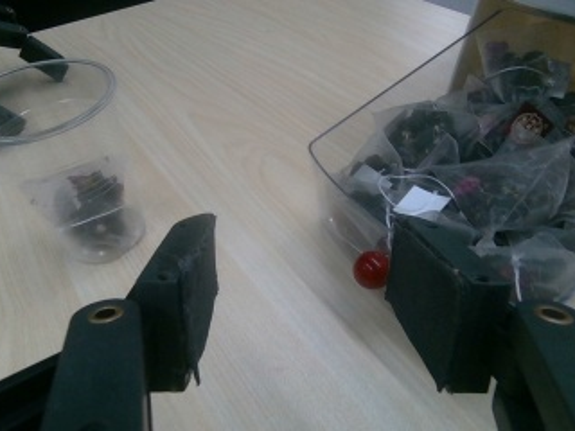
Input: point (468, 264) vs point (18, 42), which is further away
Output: point (18, 42)
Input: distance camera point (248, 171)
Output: 27.2cm
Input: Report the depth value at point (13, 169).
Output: 15.7cm
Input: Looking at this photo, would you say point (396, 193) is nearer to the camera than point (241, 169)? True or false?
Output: true
